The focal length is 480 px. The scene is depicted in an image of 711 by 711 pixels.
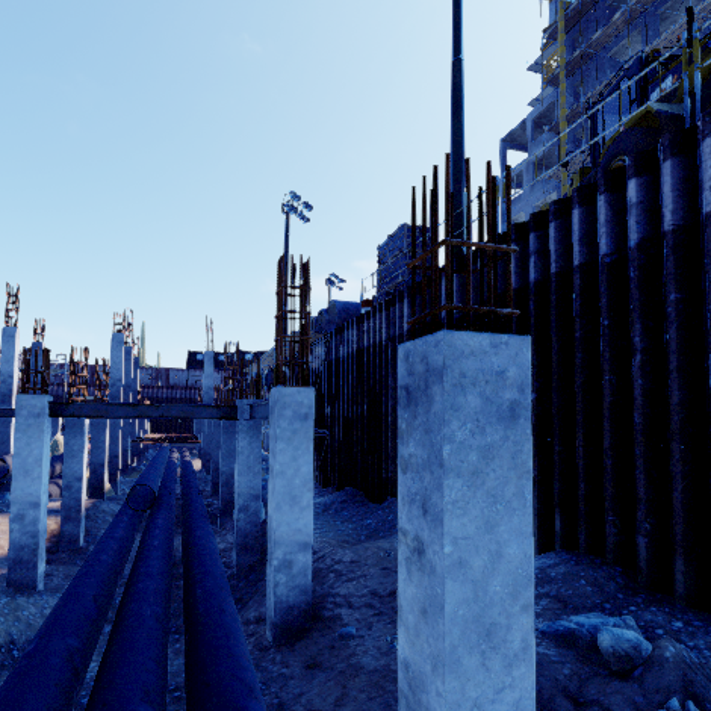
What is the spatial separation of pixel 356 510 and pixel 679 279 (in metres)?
10.6

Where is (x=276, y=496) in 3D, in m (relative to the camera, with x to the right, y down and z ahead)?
(-1.25, 2.21, 7.28)

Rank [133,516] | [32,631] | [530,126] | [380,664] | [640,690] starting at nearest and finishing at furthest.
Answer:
[640,690] < [380,664] < [32,631] < [133,516] < [530,126]

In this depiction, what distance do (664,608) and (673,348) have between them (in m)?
3.14

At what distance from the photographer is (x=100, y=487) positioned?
763 inches

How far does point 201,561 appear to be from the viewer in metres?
7.41

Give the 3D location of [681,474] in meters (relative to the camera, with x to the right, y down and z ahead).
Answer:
(3.96, 1.48, 6.10)

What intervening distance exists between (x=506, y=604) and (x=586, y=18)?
166ft

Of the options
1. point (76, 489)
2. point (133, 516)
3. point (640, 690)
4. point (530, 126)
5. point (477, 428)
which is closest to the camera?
point (477, 428)

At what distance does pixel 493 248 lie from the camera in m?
3.12

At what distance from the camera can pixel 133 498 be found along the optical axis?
12422 millimetres

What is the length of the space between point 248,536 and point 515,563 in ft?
33.5

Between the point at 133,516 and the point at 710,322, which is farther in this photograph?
the point at 133,516

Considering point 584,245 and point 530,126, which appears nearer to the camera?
point 584,245

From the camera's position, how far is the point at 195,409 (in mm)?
12005

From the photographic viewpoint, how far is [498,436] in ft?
9.56

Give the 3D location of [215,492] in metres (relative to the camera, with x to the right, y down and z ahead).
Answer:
(-6.33, 6.20, 20.96)

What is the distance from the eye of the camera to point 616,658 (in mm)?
4509

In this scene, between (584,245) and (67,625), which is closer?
(67,625)

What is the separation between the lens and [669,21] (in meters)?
37.1

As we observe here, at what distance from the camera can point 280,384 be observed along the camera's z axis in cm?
758

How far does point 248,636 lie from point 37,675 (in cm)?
484

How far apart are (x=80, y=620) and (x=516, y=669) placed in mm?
4910
